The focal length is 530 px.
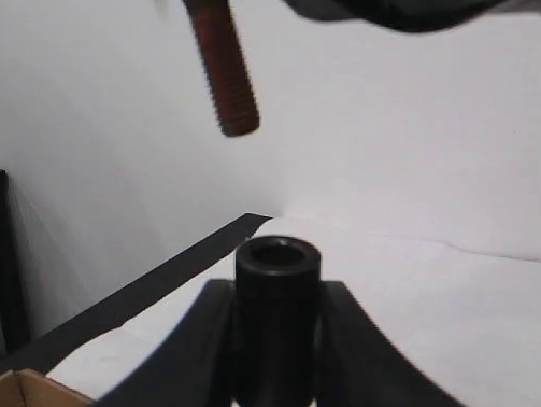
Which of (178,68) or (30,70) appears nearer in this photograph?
(178,68)

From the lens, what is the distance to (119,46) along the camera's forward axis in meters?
0.97

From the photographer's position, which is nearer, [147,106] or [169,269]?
[169,269]

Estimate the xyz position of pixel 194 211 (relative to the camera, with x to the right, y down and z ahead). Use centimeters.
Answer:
(-14.8, 1.5, 102.7)

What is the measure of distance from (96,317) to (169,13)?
0.51m

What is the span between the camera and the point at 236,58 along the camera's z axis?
0.10m

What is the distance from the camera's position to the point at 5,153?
1340 millimetres

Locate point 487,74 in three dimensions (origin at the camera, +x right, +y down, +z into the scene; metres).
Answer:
(0.263, -0.156, 0.644)

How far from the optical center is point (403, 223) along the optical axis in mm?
782

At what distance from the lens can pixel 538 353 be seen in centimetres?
55.7

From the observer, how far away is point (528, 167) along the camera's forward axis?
2.155 feet

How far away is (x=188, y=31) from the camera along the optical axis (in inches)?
34.37

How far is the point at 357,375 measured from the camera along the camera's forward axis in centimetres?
8.1

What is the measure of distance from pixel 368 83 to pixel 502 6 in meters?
0.62

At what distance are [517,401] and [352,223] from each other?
1.231 ft

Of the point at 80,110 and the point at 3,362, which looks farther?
the point at 80,110

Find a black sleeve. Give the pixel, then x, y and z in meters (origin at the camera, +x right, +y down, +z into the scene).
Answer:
(278, 367), at (0.001, 0.032, 0.107)

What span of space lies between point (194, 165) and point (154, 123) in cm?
11.5
